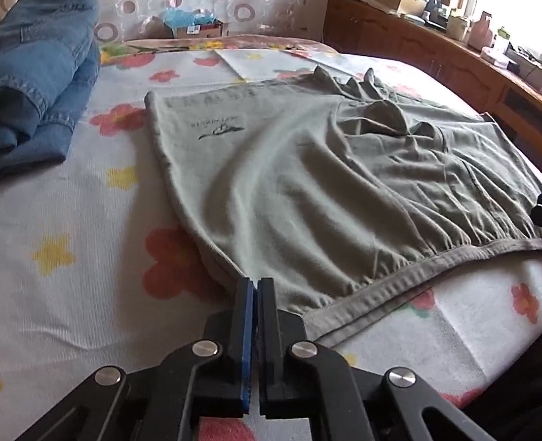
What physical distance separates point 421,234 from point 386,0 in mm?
1989

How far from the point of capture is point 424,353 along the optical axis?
140 mm

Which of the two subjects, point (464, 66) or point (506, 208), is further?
point (464, 66)

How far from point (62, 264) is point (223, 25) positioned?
197.6 centimetres

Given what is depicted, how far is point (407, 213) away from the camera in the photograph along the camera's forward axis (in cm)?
19.6

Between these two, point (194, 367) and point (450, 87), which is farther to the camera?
point (450, 87)

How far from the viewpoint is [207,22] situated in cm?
166.2

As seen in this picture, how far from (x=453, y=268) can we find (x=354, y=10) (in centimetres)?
213.9

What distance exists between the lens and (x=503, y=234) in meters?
0.20

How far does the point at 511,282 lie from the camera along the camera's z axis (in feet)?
0.59

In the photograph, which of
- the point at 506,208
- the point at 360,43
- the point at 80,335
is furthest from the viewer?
the point at 360,43

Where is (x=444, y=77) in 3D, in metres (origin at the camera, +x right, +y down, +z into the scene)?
(0.905, -0.724, 1.316)

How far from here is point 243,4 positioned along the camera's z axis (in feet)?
5.73

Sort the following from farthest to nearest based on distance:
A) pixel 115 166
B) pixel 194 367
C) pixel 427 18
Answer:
pixel 427 18, pixel 115 166, pixel 194 367

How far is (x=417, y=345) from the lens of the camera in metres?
0.14

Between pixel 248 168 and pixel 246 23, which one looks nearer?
pixel 248 168

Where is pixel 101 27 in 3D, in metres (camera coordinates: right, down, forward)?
(-1.059, -1.222, 1.490)

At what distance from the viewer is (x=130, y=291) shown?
143 millimetres

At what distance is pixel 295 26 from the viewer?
198.3 cm

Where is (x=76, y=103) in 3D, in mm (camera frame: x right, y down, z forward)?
(-172, -104, 225)

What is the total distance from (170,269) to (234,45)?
1.33 metres

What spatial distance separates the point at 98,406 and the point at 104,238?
127 mm
